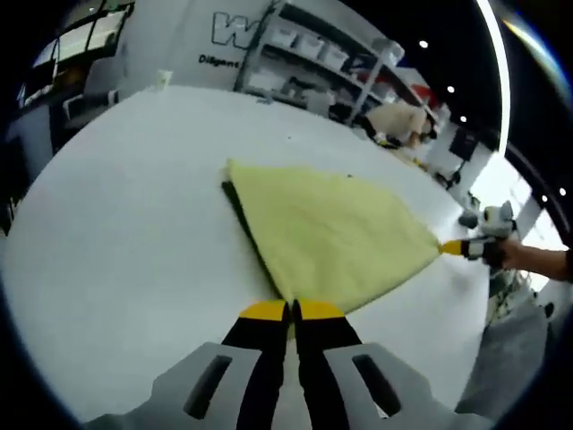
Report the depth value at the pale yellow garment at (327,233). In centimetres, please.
18.5

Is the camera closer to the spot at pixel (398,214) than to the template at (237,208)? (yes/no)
no

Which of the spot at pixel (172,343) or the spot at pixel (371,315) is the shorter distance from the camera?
spot at pixel (172,343)

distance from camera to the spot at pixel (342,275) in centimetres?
16.1

